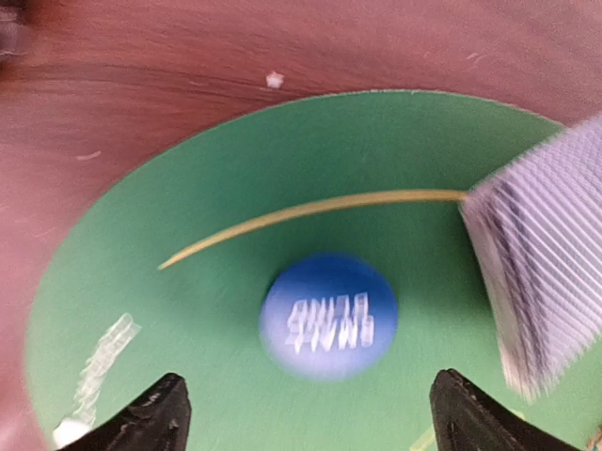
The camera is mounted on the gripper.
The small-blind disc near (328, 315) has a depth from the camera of 108 mm.
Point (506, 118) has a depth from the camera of 96 mm.
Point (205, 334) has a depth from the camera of 114 mm.
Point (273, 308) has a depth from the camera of 108 mm.
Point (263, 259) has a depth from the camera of 107 mm.
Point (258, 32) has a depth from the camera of 94 mm.
